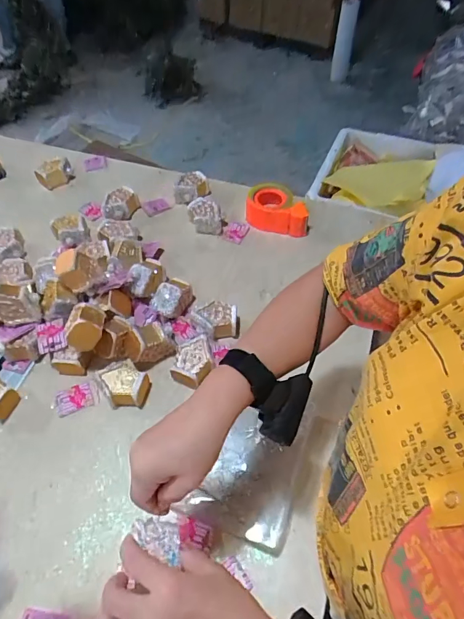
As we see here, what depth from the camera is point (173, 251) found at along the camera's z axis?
878mm

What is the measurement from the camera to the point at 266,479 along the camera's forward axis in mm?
620

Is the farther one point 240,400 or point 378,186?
point 378,186

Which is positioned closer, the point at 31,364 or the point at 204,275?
the point at 31,364

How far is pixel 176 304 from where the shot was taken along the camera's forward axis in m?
0.731

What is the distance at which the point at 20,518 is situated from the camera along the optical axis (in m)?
0.584

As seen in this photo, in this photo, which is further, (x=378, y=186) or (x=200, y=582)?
(x=378, y=186)

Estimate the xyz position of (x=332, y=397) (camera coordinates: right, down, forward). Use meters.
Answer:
(0.171, 0.149, 0.699)

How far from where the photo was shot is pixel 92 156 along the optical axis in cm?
108.1

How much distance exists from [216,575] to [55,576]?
325 millimetres

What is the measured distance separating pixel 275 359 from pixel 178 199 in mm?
641

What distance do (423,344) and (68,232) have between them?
77.3 cm

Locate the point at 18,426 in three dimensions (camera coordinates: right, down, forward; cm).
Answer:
(-34.3, 18.8, 66.0)

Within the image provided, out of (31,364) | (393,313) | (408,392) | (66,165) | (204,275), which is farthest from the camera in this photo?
(66,165)

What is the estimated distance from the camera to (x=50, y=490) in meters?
0.611

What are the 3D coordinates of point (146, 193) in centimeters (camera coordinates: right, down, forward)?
(-21.2, -28.6, 101.4)

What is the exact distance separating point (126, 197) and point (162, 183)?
0.129 m

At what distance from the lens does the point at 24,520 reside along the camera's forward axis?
583 mm

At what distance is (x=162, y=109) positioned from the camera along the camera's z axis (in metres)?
2.535

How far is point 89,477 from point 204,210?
566mm

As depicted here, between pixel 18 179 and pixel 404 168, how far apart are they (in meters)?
0.996

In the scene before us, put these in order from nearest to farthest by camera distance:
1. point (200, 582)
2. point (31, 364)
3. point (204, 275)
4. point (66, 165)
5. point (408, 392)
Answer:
point (408, 392) → point (200, 582) → point (31, 364) → point (204, 275) → point (66, 165)

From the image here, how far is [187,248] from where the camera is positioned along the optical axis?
2.925 feet
